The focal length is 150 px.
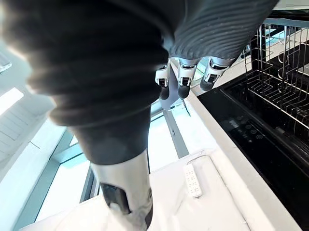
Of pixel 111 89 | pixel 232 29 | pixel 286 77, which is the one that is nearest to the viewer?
pixel 111 89

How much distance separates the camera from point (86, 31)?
0.044m

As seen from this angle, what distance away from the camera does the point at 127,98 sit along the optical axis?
5.5 centimetres

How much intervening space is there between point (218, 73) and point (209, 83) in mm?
20

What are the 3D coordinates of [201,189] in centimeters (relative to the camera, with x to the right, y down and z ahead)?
(23.8, 32.3, 68.9)

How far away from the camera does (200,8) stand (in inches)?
2.39

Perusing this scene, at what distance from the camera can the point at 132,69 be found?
5.4 cm

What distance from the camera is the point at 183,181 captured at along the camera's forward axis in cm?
75.4

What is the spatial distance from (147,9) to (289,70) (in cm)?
77.2

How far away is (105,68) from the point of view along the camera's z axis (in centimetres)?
4.9

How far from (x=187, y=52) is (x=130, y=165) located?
74 mm

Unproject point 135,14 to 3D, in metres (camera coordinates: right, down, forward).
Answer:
(-0.005, -0.036, 0.049)

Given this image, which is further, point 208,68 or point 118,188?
point 208,68

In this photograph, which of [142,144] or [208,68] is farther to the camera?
[208,68]

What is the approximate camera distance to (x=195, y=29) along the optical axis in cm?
7.4

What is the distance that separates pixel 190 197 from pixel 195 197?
0.99 inches

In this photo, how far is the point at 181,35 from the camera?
7.4 cm

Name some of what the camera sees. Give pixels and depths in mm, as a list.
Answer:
- rack (284,77): 573 mm
